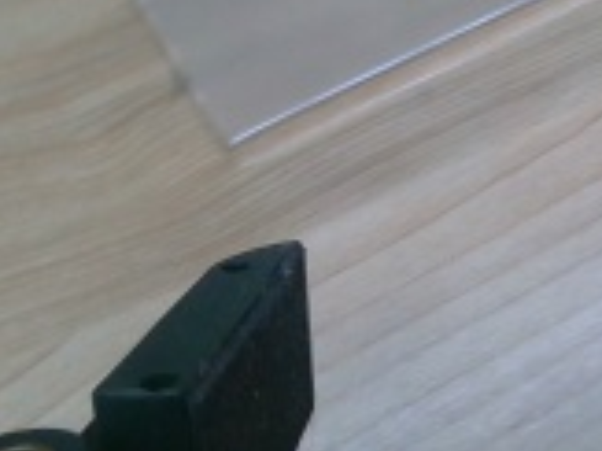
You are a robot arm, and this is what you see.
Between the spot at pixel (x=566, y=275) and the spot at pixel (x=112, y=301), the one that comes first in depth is the spot at pixel (x=566, y=275).
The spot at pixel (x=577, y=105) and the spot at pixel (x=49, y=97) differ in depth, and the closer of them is the spot at pixel (x=577, y=105).
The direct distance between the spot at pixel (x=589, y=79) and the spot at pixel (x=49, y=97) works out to 12 centimetres.
